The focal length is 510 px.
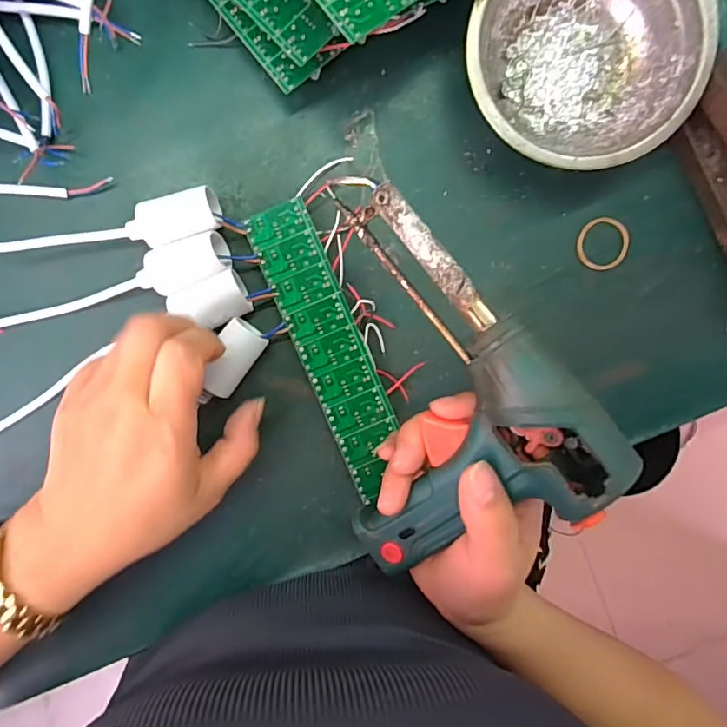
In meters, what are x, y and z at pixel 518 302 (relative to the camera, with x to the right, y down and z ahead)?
(0.098, -0.039, 0.330)

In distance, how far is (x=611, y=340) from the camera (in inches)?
13.13

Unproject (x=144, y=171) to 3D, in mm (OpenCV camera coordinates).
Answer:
(-134, -117, 301)

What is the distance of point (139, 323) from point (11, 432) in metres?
0.145

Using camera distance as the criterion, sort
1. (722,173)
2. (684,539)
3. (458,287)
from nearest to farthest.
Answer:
(458,287), (722,173), (684,539)

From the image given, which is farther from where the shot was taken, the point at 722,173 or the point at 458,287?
the point at 722,173

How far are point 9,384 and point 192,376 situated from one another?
0.161 metres

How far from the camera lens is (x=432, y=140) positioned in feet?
1.033

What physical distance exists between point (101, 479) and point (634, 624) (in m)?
1.559

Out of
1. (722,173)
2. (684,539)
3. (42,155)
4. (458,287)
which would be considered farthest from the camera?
(684,539)

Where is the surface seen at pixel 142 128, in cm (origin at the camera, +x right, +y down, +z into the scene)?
(-13.6, -14.4, 30.0)

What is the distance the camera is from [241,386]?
30.9 centimetres

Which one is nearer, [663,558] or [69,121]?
[69,121]

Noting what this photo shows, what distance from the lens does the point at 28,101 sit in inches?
11.29

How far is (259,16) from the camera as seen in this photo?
0.871ft

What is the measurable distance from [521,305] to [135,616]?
320 mm

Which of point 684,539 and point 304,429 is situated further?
point 684,539

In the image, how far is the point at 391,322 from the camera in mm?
320

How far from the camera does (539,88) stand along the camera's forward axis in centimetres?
31.4

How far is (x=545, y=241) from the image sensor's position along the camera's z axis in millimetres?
327

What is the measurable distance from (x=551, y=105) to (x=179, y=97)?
22.8 centimetres

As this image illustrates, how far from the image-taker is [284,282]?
30.2 cm
